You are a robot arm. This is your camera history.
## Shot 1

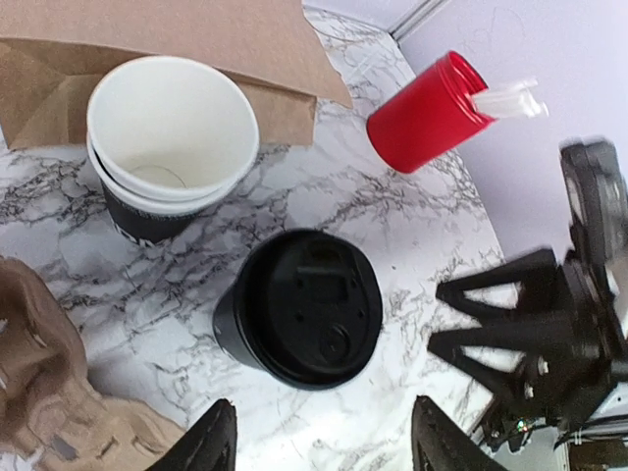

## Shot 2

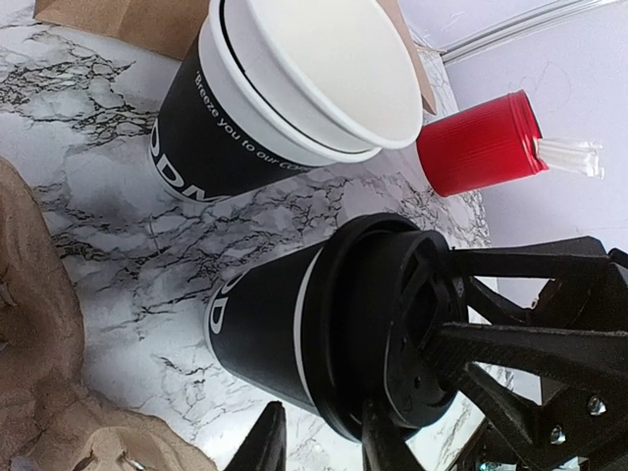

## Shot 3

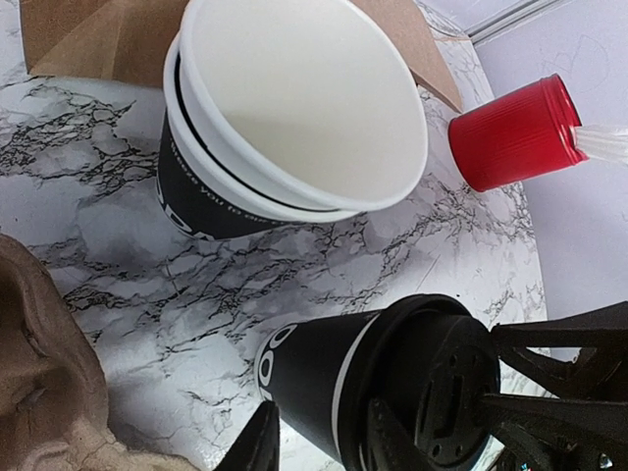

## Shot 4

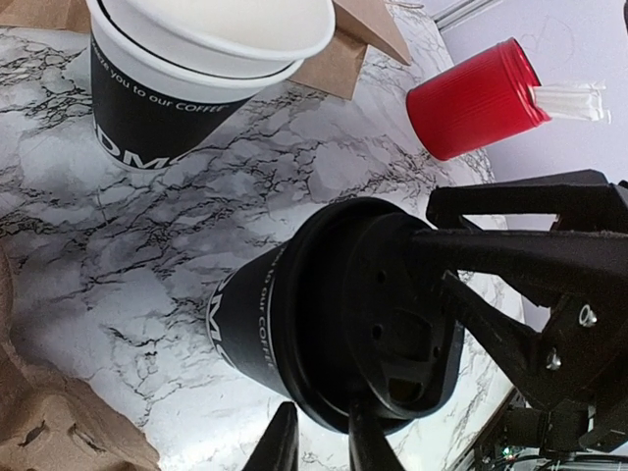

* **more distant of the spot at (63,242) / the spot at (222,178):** The spot at (222,178).
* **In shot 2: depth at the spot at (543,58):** 51.4 cm.
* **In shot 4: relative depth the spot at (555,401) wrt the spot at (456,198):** -4.5 cm.
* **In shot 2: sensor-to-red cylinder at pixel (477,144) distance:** 35.3 cm.
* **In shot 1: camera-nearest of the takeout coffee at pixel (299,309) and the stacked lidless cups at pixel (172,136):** The takeout coffee.
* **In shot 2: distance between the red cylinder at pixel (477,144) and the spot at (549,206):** 31.2 cm.
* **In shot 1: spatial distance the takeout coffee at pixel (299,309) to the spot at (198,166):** 12.9 cm.
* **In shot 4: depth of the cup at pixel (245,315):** 12.0 cm.
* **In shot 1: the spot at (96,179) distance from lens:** 22.5 cm.
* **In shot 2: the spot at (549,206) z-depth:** 53.1 cm.
